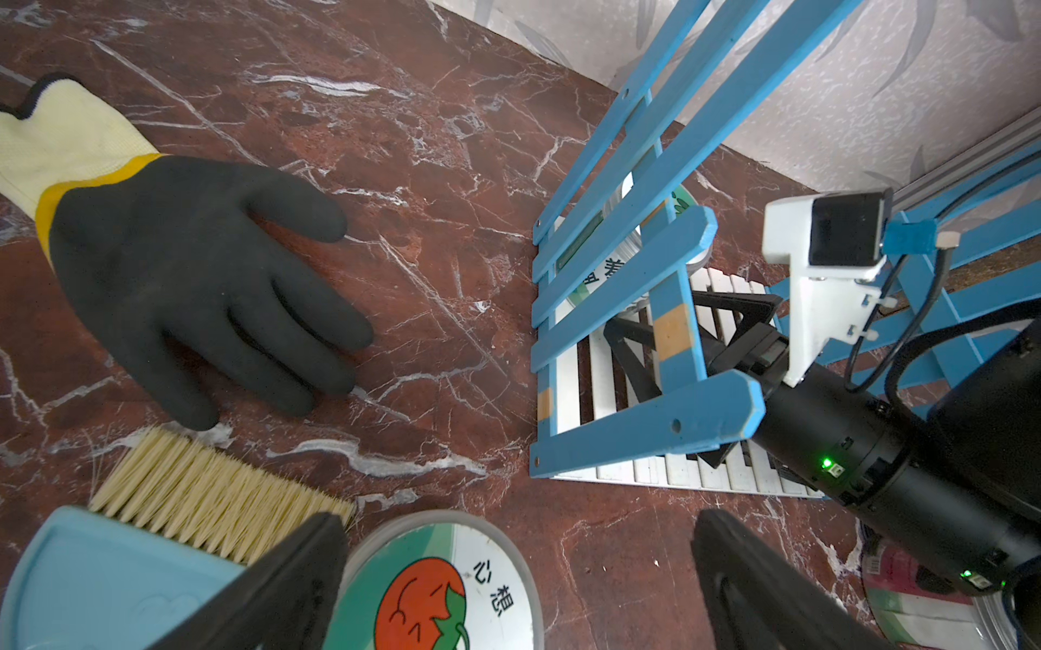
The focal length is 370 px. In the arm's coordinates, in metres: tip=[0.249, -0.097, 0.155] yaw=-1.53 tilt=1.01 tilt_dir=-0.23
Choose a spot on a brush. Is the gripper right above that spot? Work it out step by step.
Brush: pixel (179, 488)
Where the gripper would land: (458, 528)
Error right in the image ≈ -0.117 m
Error up in the image ≈ 0.017 m
Image right, in the arm's axes = (cos(yaw), sin(yaw)) = (cos(-1.53), sin(-1.53)) = (0.041, -0.999)
Image up, in the arm's axes = (-sin(yaw), cos(yaw)) = (0.999, 0.041)
Move = error right * image right + error up * image up = -0.117 * (0.041, -0.999) + 0.017 * (0.999, 0.041) = (0.012, 0.118) m
Goal = tip + move = (0.249, -0.097) + (0.012, 0.118) = (0.261, 0.021) m
Distance to move = sqrt(0.012^2 + 0.118^2) = 0.119 m
Lined up (within 0.02 m)? 0.119 >= 0.02, so no
